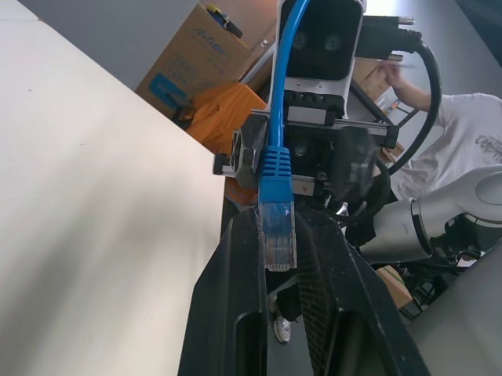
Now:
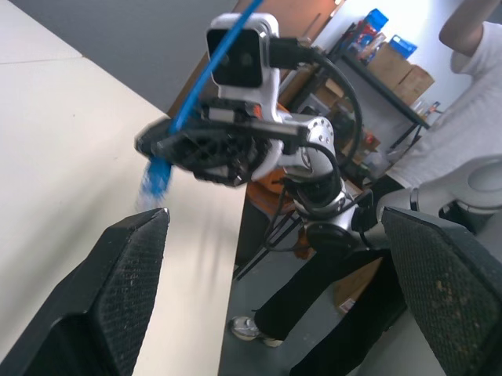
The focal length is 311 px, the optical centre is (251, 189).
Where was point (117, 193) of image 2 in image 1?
[89, 187]
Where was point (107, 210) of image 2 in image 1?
[79, 207]
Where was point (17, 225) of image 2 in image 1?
out of view
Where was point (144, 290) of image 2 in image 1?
on the gripper
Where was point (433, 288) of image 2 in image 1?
on the gripper
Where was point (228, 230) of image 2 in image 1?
[209, 227]
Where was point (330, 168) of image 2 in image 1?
moved
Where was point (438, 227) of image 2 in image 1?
on the gripper
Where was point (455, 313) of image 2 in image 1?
on the gripper
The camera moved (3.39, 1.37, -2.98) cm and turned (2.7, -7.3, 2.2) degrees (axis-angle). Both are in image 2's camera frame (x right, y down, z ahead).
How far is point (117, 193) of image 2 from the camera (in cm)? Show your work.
In image 1: (89, 187)
Lens distortion: small
With the camera's turn undone = (89, 187) rotated by (-2.7, 7.3, -2.2) degrees = (137, 207)
Disparity in x = 137 - 117 = 20 px
Pixels from centre = 137 - 251 = -114 px
Depth = (focal length * move right - pixels from centre * move ahead) / disparity = (311 * 3.39 - (-114) * (-2.98)) / 20 = (1054.29 - 339.72) / 20 = 714.57 / 20 = 35.7 cm
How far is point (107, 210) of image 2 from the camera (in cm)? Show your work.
In image 1: (79, 207)
Lens distortion: small
With the camera's turn undone = (79, 207) rotated by (-2.7, 7.3, -2.2) degrees = (128, 226)
Disparity in x = 128 - 107 = 21 px
Pixels from centre = 128 - 251 = -123 px
Depth = (focal length * move right - pixels from centre * move ahead) / disparity = (311 * 3.39 - (-123) * (-2.98)) / 21 = (1054.29 - 366.54) / 21 = 687.75 / 21 = 32.8 cm
